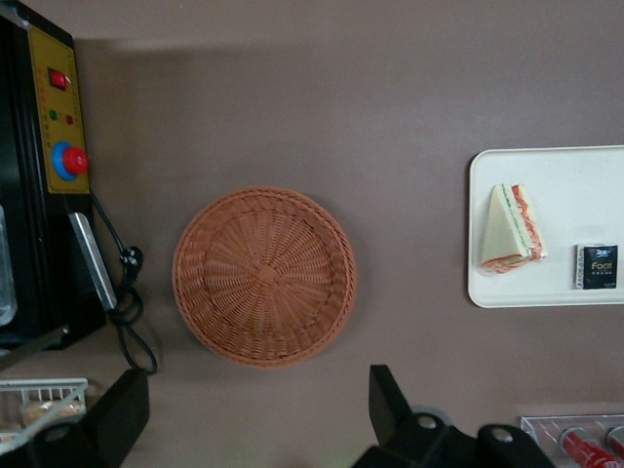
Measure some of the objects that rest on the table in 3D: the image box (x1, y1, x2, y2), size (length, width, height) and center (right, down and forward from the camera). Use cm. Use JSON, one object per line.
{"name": "round wicker basket", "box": [173, 186, 357, 368], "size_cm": [28.5, 28.3, 5.5], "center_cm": [-7.5, 7.0, 62.7]}

